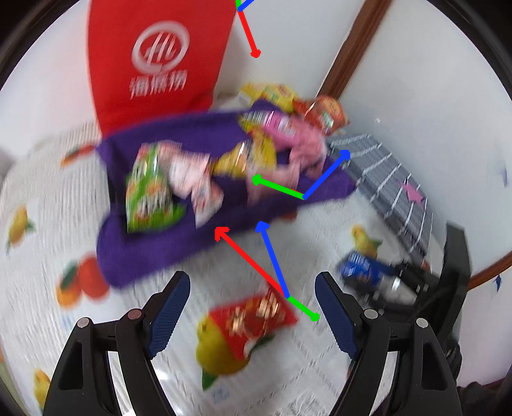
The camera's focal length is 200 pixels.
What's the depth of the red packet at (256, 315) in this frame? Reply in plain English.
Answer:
Somewhere near 16.4 cm.
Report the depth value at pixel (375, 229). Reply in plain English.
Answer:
29.5 cm, roughly.
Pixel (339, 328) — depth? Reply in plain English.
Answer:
Its depth is about 7.5 cm.
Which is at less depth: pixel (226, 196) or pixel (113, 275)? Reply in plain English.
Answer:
I'd say pixel (113, 275).
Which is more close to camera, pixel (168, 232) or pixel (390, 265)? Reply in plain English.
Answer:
The nearer one is pixel (168, 232).
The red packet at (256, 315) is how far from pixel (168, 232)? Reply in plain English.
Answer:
11.1 cm or so.
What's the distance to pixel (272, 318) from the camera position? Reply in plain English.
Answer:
The depth is 16.2 cm.
